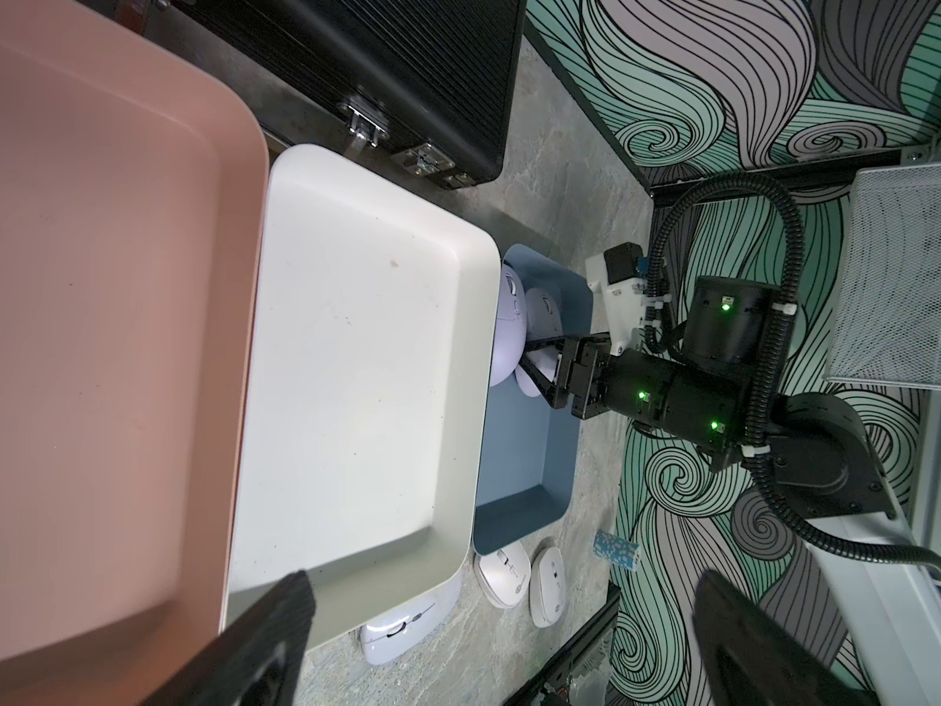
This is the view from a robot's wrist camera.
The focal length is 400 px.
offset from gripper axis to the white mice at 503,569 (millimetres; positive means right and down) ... [1, 284]
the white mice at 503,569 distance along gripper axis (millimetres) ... 216
